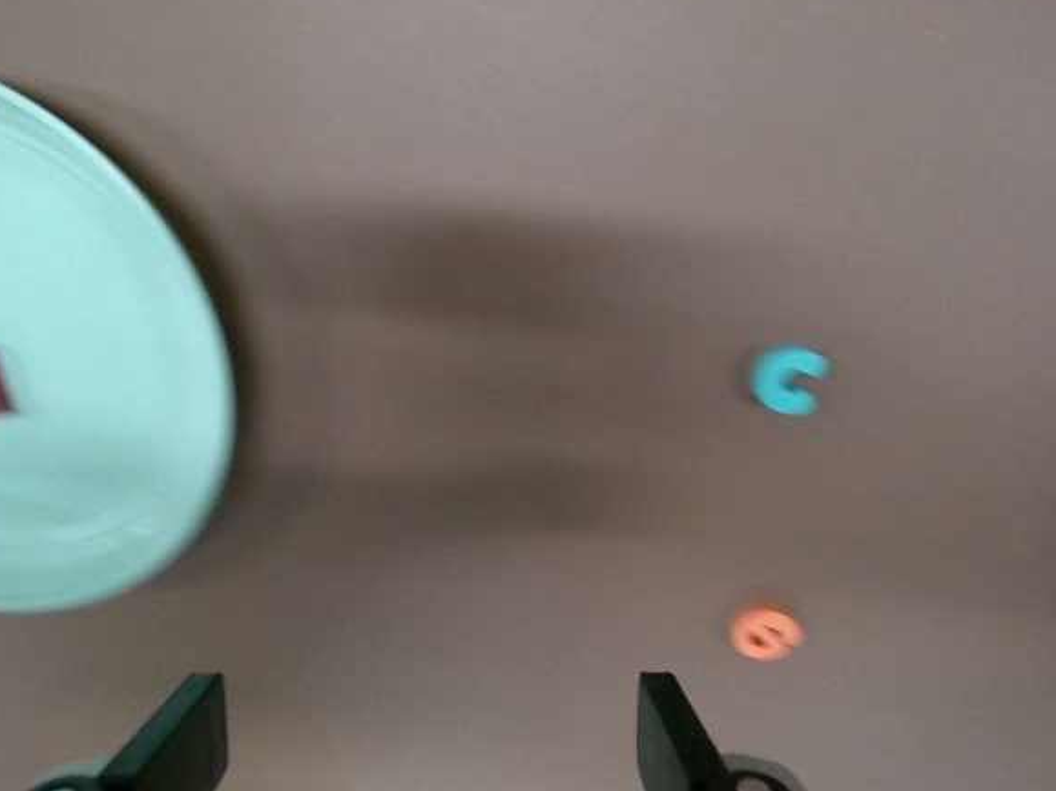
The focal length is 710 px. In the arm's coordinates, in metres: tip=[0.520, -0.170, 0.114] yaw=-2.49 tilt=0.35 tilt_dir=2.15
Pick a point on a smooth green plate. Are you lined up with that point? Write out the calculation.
Smooth green plate: at (165, 343)
Spot straight below the gripper: (457, 452)
Offset right in the image ≈ -0.101 m
Offset up in the image ≈ 0.048 m
Image right, in the arm's axes = (cos(yaw), sin(yaw)) = (cos(-2.49), sin(-2.49)) = (-0.795, -0.606)
Image up, in the arm's axes = (-sin(yaw), cos(yaw)) = (0.606, -0.795)
Move = offset right × image right + offset up × image up = -0.101 × (-0.795, -0.606) + 0.048 × (0.606, -0.795) = (0.109, 0.023) m
Target = tip + move = (0.520, -0.170) + (0.109, 0.023) = (0.629, -0.147) m
Distance to move = √(0.109² + 0.023²) = 0.111 m
Lined up (within 0.02 m)? 0.111 ≥ 0.02, so no
